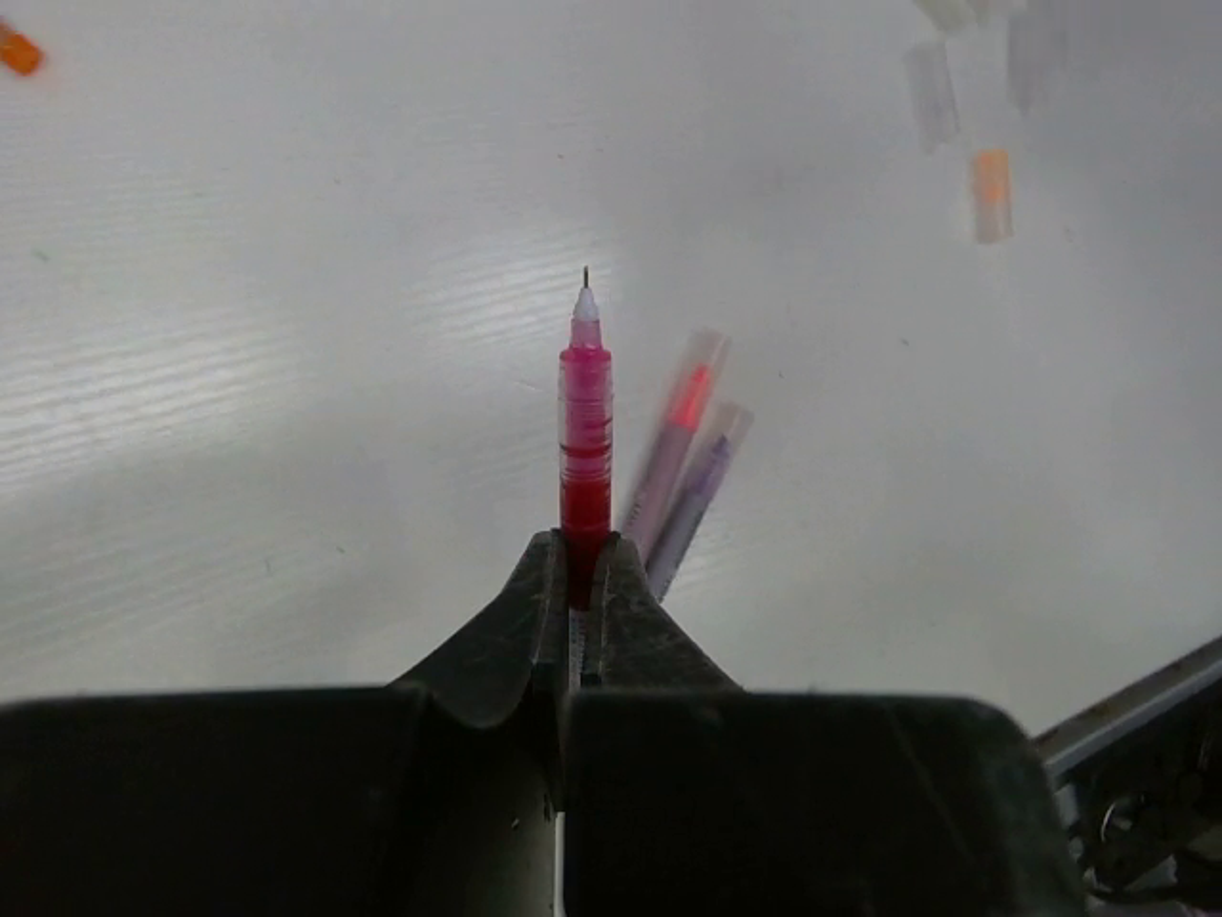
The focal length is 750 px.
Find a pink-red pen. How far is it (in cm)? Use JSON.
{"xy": [585, 405], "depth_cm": 13.1}
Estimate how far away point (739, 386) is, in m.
0.30
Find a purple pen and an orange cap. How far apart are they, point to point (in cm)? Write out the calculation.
Purple pen: at (701, 491), depth ≈ 29.3 cm
Orange cap: at (990, 191), depth ≈ 34.0 cm
Gap in the image plane ≈ 19.4 cm
Depth gap = 34.0 − 29.3 = 4.7 cm
Distance = √(gap in the image plane² + depth gap²) = √(19.4² + 4.7²) = 20.0 cm
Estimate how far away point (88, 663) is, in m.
0.22
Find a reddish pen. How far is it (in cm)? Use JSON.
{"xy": [678, 425], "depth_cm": 28.7}
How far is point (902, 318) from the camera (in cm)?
32.5
